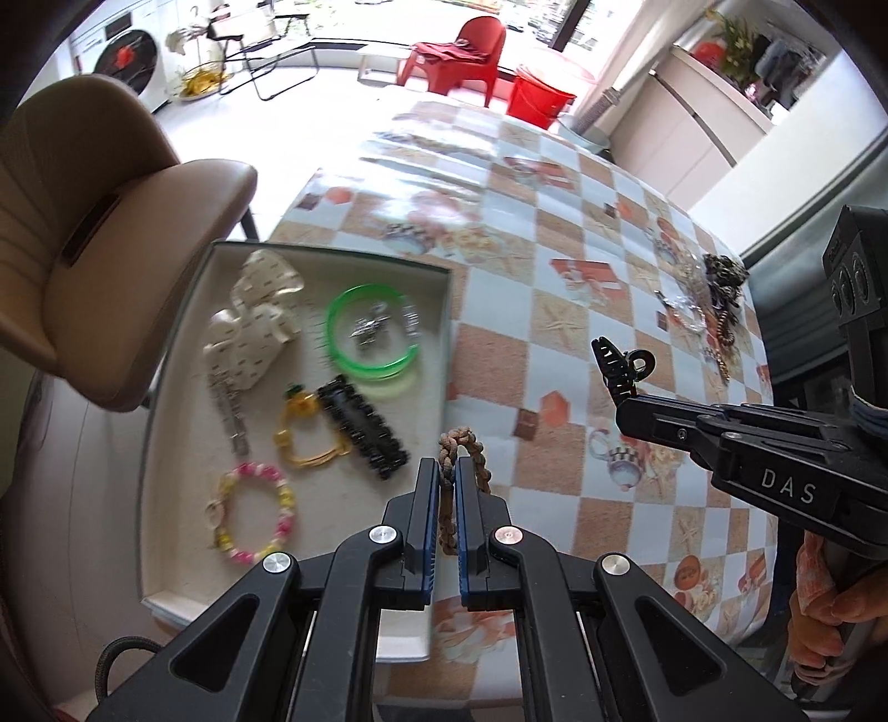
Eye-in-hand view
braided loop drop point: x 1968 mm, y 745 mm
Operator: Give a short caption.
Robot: Grippers sorting hair accessories and bracelets
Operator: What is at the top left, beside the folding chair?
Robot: It is a white front-loading washing machine with a dark round door.
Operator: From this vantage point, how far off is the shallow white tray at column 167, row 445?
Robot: Around 7.5 inches.
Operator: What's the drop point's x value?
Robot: The x value is 1968 mm.
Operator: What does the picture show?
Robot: Black grippers are working at a table with a checkered cover, where a white tray holds bracelets and hair accessories.
